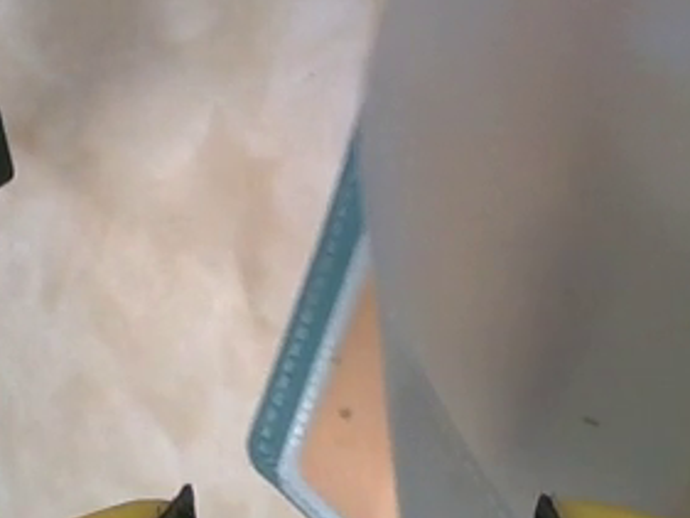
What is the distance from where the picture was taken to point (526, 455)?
115 mm

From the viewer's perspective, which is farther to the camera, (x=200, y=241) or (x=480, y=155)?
(x=200, y=241)

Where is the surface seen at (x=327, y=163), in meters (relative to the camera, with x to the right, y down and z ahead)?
(-0.003, -0.016, 0.155)

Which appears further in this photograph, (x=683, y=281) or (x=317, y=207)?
(x=317, y=207)

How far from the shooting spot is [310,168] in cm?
15.7

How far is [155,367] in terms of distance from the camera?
0.187 metres

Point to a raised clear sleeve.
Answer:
(649, 271)

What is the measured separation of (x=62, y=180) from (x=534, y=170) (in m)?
0.128

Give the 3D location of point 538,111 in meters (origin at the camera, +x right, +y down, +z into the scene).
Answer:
(0.023, -0.018, 0.115)

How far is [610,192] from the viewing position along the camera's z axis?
0.108 metres

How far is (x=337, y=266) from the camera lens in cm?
14.0

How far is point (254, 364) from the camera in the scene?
0.168 metres

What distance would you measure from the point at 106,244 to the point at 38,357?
0.038 meters

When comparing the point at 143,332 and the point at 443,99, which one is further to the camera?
the point at 143,332

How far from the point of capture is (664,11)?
0.104 meters

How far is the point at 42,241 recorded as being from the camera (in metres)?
0.218

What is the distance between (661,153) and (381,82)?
0.150 feet

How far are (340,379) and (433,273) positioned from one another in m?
0.023
